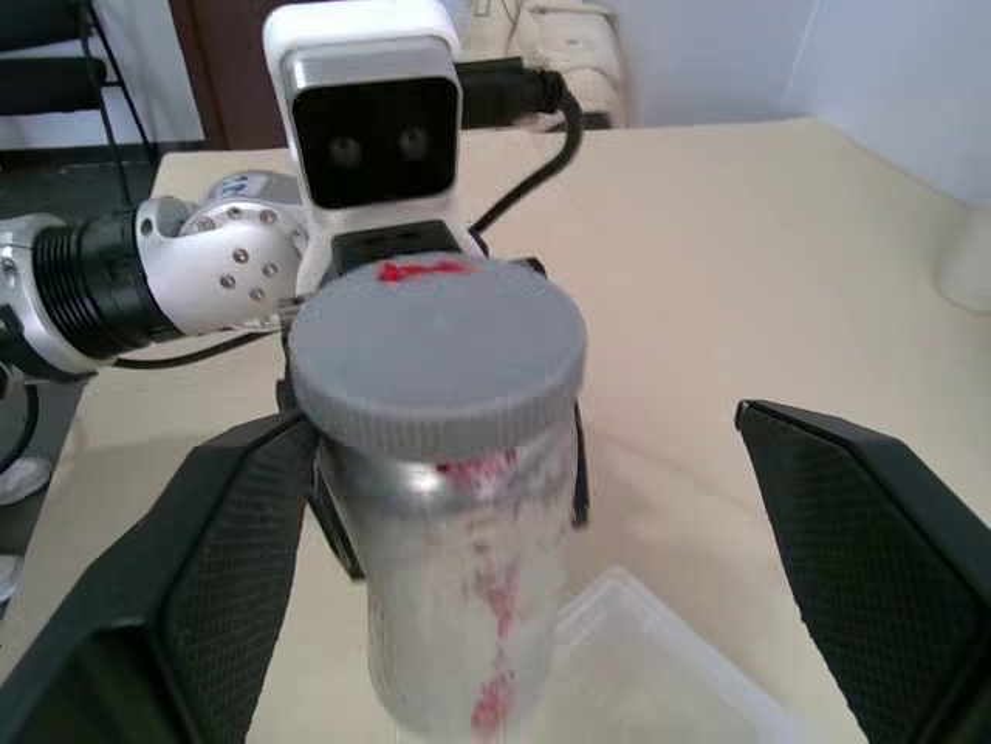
gripper opening for the grey lid: 44 millimetres.
